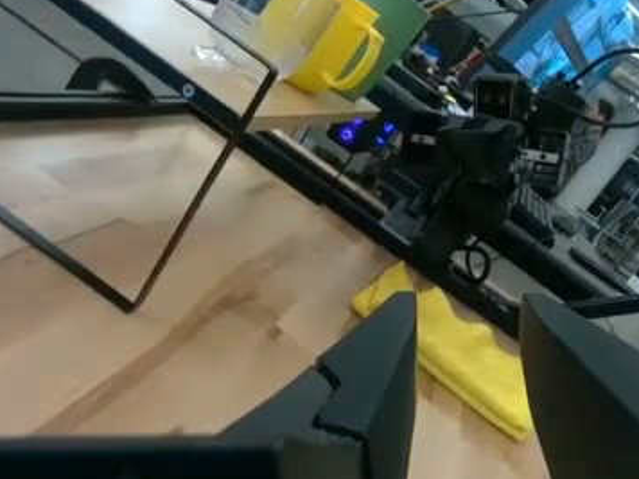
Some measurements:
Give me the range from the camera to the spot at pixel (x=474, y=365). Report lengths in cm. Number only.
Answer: 61.3
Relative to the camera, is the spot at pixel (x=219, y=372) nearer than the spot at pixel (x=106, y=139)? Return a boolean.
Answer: True
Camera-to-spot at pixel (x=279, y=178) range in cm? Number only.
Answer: 85.8
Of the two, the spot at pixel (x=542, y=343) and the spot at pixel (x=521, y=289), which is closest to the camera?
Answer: spot at pixel (x=542, y=343)
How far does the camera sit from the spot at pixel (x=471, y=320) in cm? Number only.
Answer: 80.4
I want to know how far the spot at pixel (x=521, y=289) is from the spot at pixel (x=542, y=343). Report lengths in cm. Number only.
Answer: 89.1
